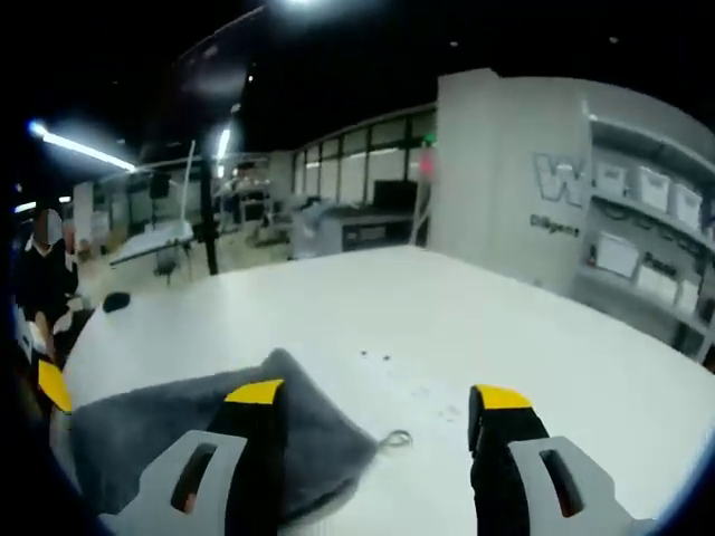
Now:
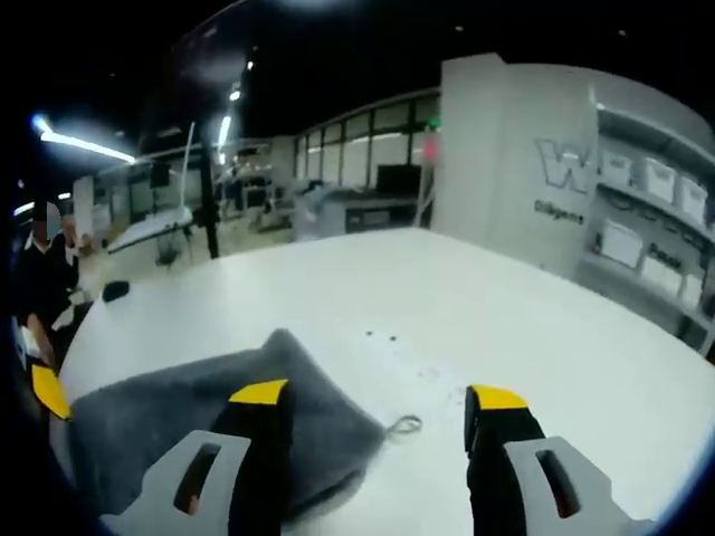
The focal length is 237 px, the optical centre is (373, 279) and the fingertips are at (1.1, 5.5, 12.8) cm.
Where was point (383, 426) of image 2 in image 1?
[375, 440]
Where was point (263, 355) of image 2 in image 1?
[262, 372]
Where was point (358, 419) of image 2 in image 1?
[353, 433]
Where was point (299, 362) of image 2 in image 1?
[299, 382]
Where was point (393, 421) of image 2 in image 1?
[385, 435]
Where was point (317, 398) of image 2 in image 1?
[315, 412]
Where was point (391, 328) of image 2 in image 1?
[385, 348]
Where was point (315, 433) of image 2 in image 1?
[313, 447]
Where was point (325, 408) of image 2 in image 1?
[322, 423]
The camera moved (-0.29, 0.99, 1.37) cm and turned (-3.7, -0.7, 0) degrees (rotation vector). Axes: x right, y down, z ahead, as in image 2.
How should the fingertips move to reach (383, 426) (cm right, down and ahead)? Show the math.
In image 1: (375, 440)
Lens distortion: too large to triangulate
Depth ≈ 17.0 cm
Right of the camera ≈ 0.8 cm
Down from the camera ≈ 12.3 cm
Offset = (right, down, depth) - fingertips = (0.8, 12.3, 17.0) - (1.1, 5.5, 12.8) = (-0.3, 6.8, 4.2) cm
Would closing now pinch that exact spot? no
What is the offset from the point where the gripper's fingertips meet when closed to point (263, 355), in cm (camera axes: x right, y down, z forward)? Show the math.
In image 1: (262, 372)
Lens distortion: too large to triangulate
Depth ≈ 21.3 cm
Right of the camera ≈ -11.2 cm
Down from the camera ≈ 7.7 cm
Offset = (right, down, depth) - fingertips = (-11.2, 7.7, 21.3) - (1.1, 5.5, 12.8) = (-12.3, 2.2, 8.5) cm
Would closing now pinch that exact spot? no
